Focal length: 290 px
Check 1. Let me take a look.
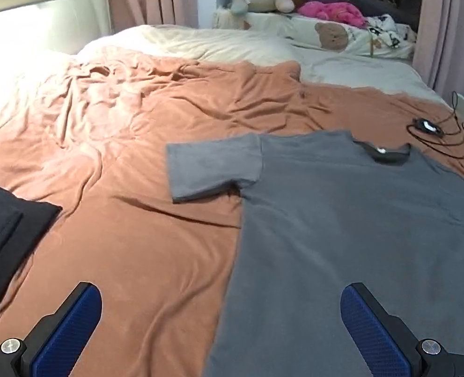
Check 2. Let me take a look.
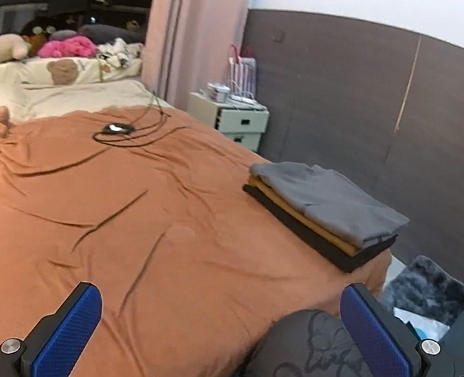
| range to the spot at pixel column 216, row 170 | 30.6 inches |
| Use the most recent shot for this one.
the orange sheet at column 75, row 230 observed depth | 17.4 inches |
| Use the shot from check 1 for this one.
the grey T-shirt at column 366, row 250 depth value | 15.0 inches |
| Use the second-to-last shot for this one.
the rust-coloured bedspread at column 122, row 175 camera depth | 19.9 inches |
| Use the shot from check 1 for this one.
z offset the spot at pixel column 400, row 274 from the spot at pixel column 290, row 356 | 3.3 inches |
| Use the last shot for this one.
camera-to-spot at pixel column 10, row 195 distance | 18.9 inches |
